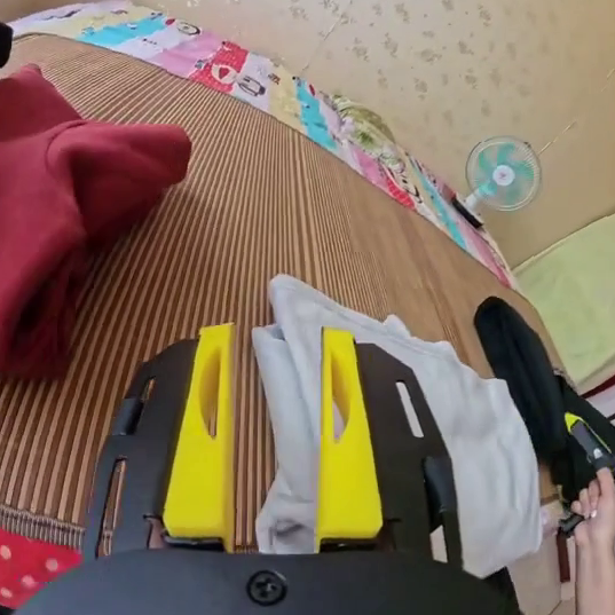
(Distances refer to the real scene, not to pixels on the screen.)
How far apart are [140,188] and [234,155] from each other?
0.323 meters

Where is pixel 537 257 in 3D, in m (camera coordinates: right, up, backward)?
(1.679, 0.396, -2.043)

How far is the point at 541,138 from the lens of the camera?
140.8cm

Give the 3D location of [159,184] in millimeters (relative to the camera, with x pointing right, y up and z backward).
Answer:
(-112, 97, -226)

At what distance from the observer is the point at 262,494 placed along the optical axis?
0.683 feet

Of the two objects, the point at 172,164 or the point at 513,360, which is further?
the point at 513,360

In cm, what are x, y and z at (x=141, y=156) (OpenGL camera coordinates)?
(-11.6, 11.1, -20.1)

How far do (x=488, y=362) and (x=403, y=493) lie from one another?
68.3cm

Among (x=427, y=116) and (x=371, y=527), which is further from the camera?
(x=427, y=116)

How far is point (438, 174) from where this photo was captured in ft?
5.256

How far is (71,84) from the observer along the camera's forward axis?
37.0cm

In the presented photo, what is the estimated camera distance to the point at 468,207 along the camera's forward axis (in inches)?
59.63

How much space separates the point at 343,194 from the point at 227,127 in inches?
10.53

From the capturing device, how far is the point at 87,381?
182 millimetres

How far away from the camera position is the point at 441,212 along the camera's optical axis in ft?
3.939

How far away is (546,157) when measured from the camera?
1.491 meters

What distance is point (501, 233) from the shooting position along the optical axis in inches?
74.90

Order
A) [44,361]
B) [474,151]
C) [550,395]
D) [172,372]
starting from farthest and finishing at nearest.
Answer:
[474,151] → [550,395] → [44,361] → [172,372]

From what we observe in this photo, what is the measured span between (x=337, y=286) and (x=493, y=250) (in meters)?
1.324

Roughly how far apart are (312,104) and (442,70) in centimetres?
72.1

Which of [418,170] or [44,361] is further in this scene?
[418,170]

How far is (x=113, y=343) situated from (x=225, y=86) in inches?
29.40

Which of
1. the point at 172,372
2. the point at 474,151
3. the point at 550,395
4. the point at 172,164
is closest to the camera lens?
the point at 172,372
